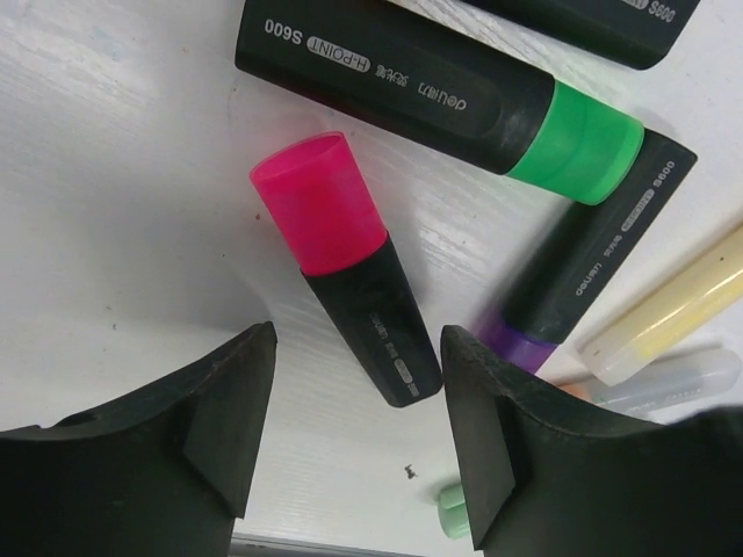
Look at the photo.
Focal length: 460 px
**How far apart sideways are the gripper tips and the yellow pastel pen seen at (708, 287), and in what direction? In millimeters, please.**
Right by 129 millimeters.

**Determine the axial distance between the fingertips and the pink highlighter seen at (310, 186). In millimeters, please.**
7 millimeters.

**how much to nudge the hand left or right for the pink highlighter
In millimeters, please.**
Left by 10 millimeters.

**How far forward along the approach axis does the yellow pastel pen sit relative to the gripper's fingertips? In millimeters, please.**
22 millimeters.

